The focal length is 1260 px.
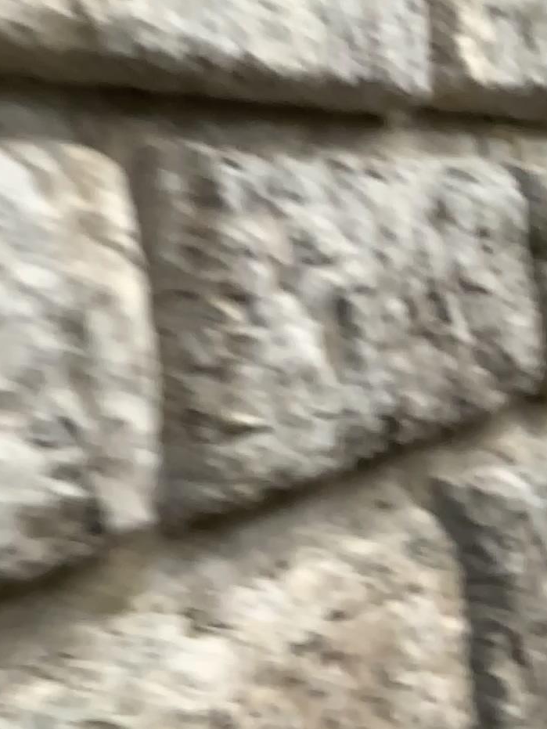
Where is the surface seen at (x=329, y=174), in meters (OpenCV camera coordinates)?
(0.06, -0.21, 1.42)

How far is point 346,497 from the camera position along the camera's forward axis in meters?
1.52

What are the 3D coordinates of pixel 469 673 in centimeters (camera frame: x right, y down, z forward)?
(24, 38, 164)

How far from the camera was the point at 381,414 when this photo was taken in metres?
1.49

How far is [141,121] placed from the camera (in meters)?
1.23

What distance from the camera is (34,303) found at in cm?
97

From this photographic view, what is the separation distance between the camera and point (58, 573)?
3.66ft

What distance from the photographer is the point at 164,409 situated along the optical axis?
115 cm

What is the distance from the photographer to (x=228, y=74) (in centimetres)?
124

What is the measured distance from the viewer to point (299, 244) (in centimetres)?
129

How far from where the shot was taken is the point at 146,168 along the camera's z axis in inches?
45.9

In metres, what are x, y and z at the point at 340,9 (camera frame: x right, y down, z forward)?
(0.08, -0.40, 1.40)
